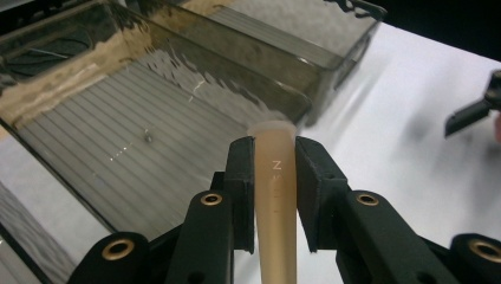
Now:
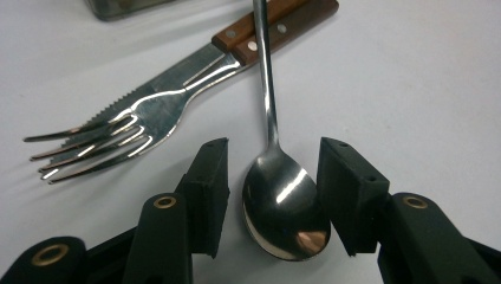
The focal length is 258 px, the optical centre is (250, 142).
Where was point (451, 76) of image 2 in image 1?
out of view
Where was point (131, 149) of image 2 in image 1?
out of view
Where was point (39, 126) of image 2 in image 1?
out of view
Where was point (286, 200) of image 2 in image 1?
out of view
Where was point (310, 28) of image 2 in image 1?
out of view
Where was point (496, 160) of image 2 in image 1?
out of view
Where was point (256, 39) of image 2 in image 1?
out of view
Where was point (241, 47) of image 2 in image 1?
out of view
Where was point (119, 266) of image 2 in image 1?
on the gripper
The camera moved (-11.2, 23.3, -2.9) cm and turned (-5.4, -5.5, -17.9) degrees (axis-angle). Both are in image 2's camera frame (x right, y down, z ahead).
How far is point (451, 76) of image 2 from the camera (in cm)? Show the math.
Match in image 1: out of view, so can't triangulate
Depth by eye ≈ 17.9 cm
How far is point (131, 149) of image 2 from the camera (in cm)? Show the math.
Match in image 1: out of view, so can't triangulate
Depth by eye ≈ 11.9 cm
